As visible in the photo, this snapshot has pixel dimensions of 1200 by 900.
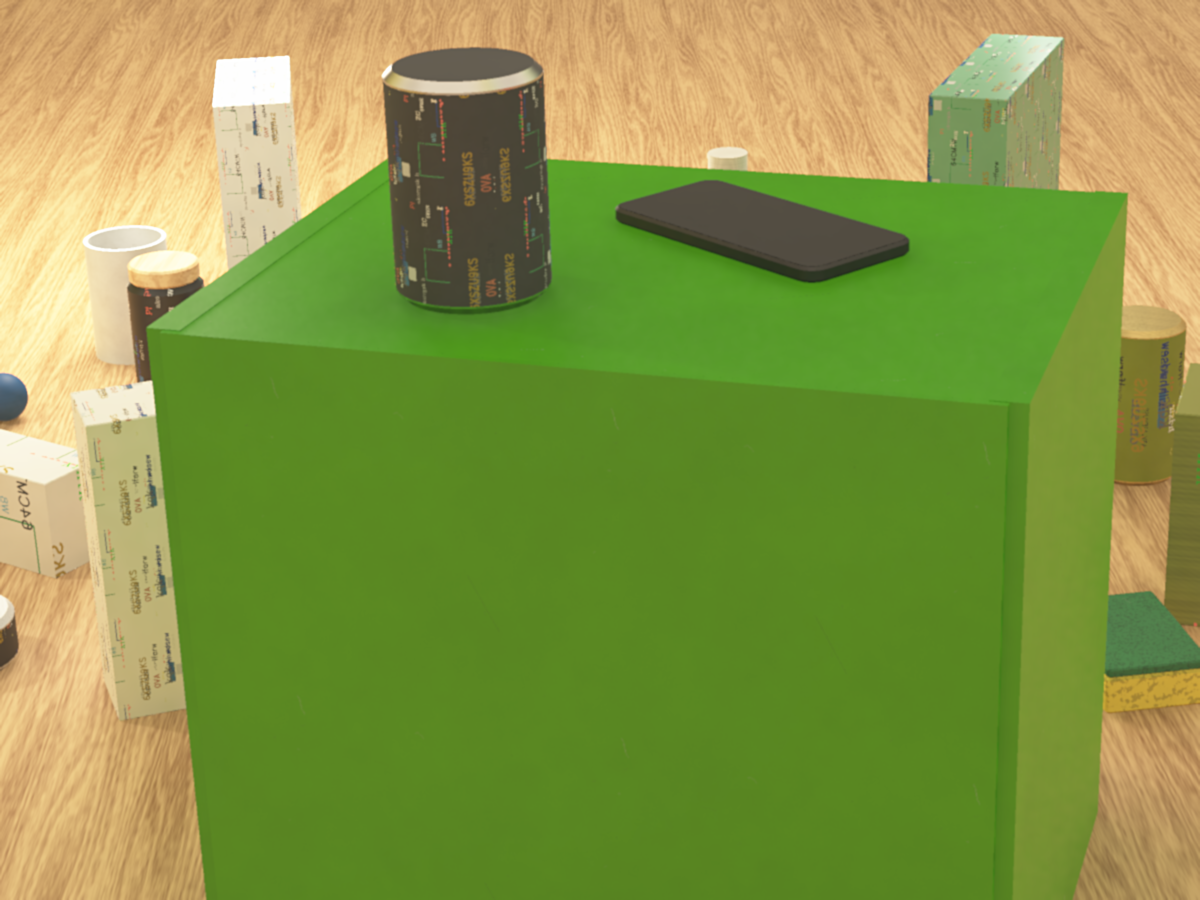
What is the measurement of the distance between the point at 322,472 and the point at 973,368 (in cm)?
30.1

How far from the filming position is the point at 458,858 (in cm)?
123.5

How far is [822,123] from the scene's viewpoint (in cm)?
286.8

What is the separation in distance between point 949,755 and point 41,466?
884 mm

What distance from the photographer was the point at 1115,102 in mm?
2912

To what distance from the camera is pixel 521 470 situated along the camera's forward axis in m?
1.144

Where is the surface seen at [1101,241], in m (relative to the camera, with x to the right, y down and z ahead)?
(0.246, -0.102, 1.256)

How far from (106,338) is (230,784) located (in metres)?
1.011

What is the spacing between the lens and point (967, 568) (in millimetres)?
1093

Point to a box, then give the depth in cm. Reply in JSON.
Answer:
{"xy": [255, 152], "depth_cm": 218.9}

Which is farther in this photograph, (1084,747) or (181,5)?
(181,5)

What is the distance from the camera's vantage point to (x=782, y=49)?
3.196 metres

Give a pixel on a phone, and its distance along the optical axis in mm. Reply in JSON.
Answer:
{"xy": [763, 230], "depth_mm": 1264}

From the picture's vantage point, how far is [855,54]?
10.367 feet

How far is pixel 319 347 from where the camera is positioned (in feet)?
3.782

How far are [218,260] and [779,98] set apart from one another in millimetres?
797

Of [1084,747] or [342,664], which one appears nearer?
[342,664]

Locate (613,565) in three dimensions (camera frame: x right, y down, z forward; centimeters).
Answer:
(0.6, 5.2, 114.7)

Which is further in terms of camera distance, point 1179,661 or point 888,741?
point 1179,661
